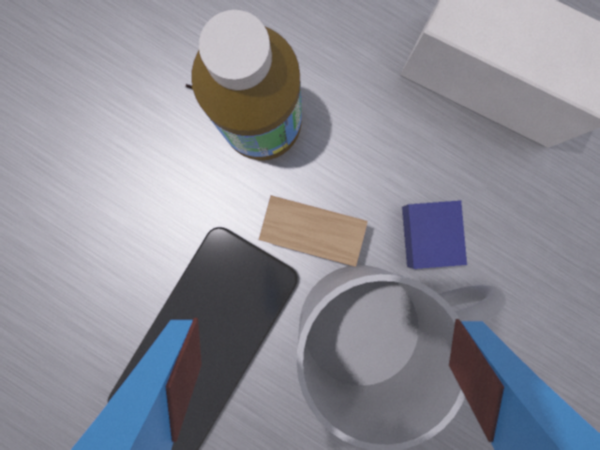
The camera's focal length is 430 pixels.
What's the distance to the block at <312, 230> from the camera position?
263 millimeters.
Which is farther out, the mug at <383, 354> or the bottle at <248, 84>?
The mug.
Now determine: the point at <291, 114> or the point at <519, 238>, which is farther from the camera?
The point at <519, 238>.
